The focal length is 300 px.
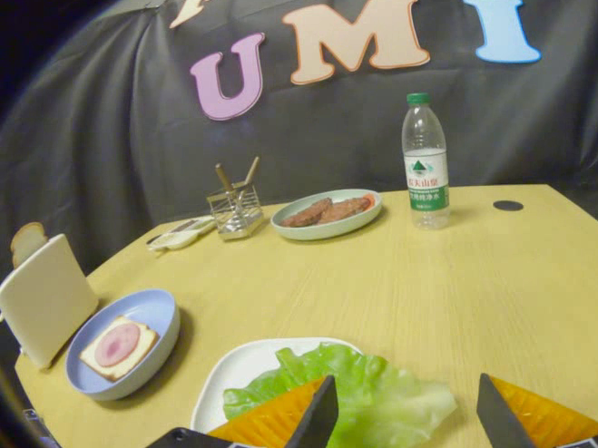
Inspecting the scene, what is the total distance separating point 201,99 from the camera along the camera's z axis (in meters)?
0.927

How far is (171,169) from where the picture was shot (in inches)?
41.26

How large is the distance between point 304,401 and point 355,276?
0.860 feet

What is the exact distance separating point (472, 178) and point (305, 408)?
2.494 feet

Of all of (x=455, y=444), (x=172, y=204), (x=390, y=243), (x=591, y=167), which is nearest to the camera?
(x=455, y=444)

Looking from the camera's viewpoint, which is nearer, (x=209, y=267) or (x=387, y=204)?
(x=209, y=267)

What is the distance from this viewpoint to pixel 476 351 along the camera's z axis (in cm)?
18.7

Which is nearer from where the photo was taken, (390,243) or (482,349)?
(482,349)

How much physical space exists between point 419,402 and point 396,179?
0.727 metres

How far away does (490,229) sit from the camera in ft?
1.253

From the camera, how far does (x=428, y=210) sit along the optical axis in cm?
42.6

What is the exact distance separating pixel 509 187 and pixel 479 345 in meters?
0.543

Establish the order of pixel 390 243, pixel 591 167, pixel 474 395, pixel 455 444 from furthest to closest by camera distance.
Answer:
pixel 591 167 > pixel 390 243 > pixel 474 395 > pixel 455 444

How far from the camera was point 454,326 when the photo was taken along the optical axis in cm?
22.5

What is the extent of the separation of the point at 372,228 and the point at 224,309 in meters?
0.284

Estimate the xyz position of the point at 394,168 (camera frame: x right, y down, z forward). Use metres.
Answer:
(0.249, -0.180, 0.776)

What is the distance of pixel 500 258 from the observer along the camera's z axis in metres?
0.302

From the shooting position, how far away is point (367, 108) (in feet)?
2.426

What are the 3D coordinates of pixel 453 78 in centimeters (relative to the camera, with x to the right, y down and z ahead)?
(34.1, -45.3, 61.3)

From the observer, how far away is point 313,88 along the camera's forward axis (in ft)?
2.542

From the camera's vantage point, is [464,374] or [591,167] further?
[591,167]

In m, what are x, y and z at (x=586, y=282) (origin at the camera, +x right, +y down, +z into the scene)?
(0.302, 0.063, 0.201)

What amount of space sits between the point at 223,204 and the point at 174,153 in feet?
1.913
